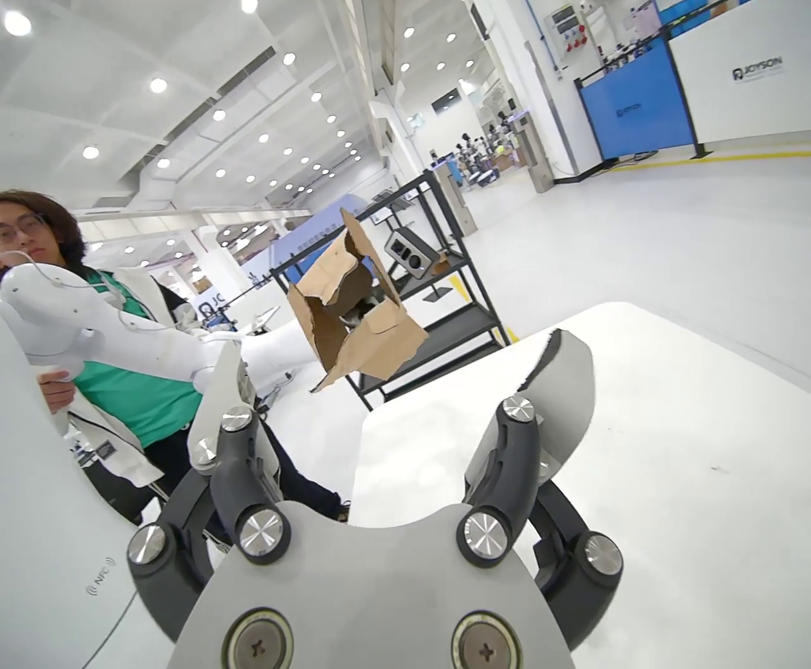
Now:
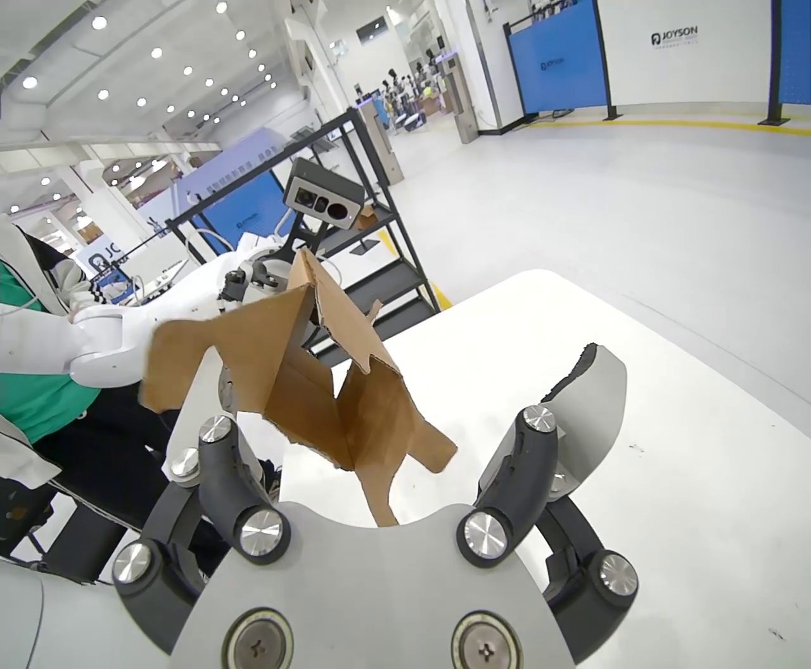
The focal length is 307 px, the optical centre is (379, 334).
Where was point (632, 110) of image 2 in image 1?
[721, 146]
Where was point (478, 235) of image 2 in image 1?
[553, 279]
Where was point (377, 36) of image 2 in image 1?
[451, 106]
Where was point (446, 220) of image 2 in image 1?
[519, 266]
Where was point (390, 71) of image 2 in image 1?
[463, 135]
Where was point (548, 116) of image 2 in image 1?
[629, 160]
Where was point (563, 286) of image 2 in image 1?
[638, 315]
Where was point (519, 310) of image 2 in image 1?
[590, 340]
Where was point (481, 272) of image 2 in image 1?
[557, 316]
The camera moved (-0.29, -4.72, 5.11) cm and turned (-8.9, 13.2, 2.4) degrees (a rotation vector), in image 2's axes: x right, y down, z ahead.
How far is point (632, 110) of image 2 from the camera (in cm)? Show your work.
Same point in image 1: (721, 146)
Lens distortion: too large to triangulate
Depth: about 251.8 cm
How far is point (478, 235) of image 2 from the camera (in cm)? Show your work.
Same point in image 1: (553, 279)
Lens distortion: too large to triangulate
Depth: about 224.6 cm
